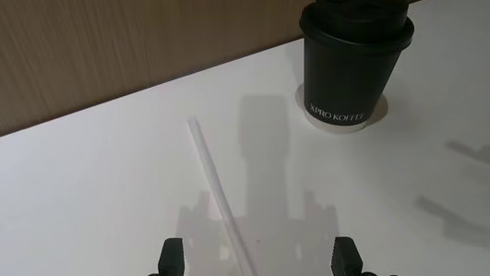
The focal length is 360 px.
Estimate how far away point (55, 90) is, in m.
0.343
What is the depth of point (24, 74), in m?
0.318
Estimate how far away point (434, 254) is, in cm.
25.3
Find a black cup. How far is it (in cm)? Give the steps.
Location: (358, 30)
Edge pixels: (304, 58), (398, 58)
Span in pixels = 398 - 304 = 94 px
Real span ~ 7.3 cm
Depth = focal length * real span / span in pixels = 360 * 7.3 / 94 = 28.0 cm
